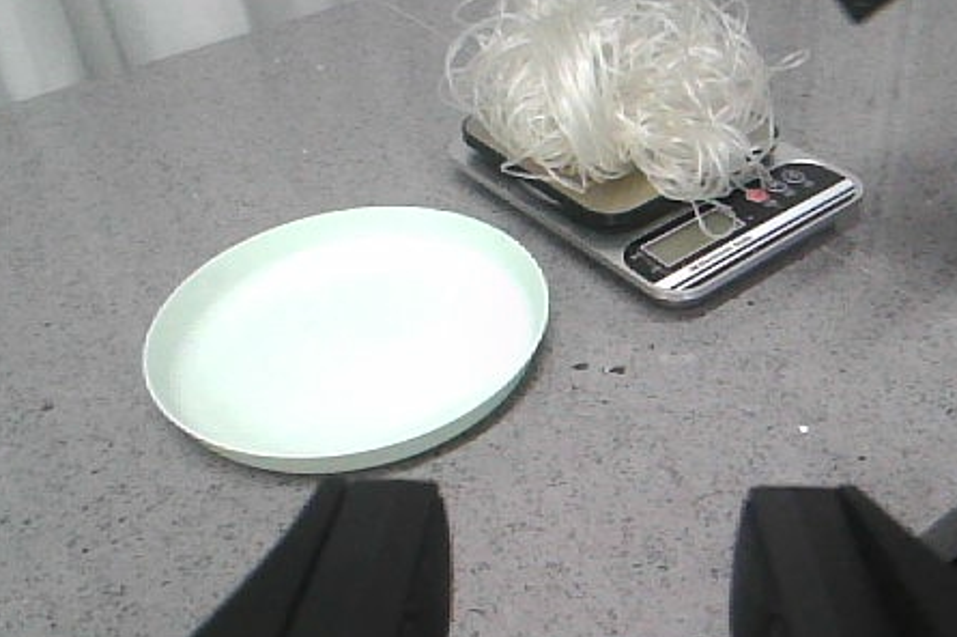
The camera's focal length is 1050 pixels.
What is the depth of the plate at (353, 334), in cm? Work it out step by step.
Actual span ≈ 17.9 cm
Edge pixels: (150, 389), (546, 290)
Span in pixels = √((546 − 150)² + (389 − 290)²) = 408 px
Depth = focal length × actual span / span in pixels = 1050 × 17.9 / 408 = 46.1 cm
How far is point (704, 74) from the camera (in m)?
0.543
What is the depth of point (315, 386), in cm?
47.5
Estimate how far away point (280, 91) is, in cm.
73.0
